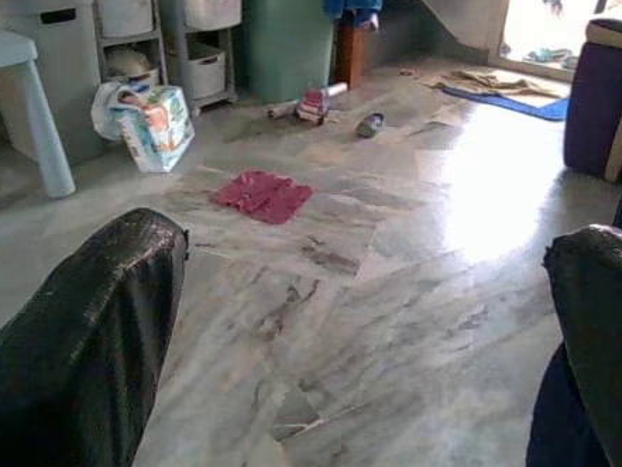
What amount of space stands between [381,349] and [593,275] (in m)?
1.117

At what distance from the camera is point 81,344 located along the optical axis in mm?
64

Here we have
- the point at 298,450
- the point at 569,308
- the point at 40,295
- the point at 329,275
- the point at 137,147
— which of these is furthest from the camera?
the point at 137,147

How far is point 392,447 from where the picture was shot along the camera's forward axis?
0.986m

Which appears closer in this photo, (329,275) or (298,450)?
(298,450)

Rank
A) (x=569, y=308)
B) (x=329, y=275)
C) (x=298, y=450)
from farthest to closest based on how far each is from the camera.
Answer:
(x=329, y=275) → (x=298, y=450) → (x=569, y=308)

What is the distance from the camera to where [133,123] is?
1688 millimetres

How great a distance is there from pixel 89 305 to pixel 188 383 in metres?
1.074

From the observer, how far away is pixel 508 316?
1.270 metres

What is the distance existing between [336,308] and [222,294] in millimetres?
259

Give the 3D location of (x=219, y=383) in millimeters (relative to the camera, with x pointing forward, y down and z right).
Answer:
(1090, 281, -173)

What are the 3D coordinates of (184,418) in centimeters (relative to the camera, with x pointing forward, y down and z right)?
(102.5, 32.6, -22.5)

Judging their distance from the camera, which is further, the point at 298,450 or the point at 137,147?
the point at 137,147

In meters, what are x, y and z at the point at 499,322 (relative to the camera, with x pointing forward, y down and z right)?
(1.252, 0.193, 0.410)

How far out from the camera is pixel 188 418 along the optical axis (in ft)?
3.365

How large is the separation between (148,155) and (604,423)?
5.759 feet

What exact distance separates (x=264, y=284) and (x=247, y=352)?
216mm

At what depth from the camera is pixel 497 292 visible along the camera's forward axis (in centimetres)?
133.4

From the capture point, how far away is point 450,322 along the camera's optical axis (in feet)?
4.092

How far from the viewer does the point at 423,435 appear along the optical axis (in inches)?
39.72

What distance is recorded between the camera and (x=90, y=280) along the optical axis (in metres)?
0.073

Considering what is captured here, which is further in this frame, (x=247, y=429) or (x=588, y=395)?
(x=247, y=429)

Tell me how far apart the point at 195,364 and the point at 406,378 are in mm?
411
